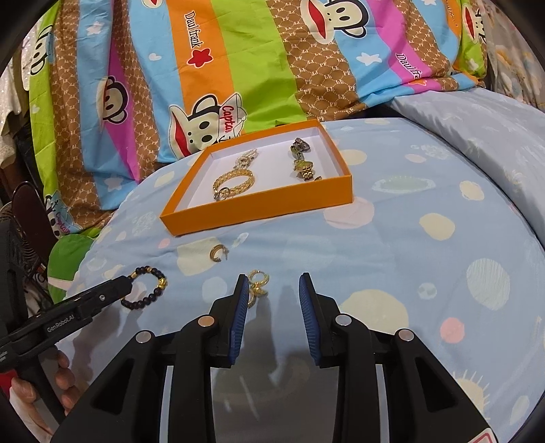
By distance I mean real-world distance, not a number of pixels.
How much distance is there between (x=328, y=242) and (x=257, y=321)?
0.083 meters

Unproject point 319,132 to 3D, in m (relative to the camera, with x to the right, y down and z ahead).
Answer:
(0.076, -0.163, 0.323)

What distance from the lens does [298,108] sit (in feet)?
1.341

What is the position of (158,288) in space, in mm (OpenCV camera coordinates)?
(-113, 58, 177)

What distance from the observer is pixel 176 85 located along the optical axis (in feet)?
1.318

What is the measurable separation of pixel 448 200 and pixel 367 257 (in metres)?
0.116

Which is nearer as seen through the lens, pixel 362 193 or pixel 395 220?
pixel 395 220

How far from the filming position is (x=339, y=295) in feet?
0.434

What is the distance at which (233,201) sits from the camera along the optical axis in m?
0.197

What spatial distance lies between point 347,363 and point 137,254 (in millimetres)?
270

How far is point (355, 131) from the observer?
1.045 feet

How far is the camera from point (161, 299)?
0.562 feet

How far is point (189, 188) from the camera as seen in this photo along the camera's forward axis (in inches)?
11.17

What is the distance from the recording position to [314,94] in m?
0.397

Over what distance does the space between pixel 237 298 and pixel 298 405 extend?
0.241 ft

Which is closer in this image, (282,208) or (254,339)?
(254,339)

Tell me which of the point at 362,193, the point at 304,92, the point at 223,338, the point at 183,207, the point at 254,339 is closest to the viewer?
the point at 223,338

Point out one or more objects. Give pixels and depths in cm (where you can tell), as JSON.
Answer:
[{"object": "pale blue pillow", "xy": [477, 119]}, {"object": "earring", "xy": [257, 283], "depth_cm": 15.7}, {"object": "hoop", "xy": [218, 254]}]
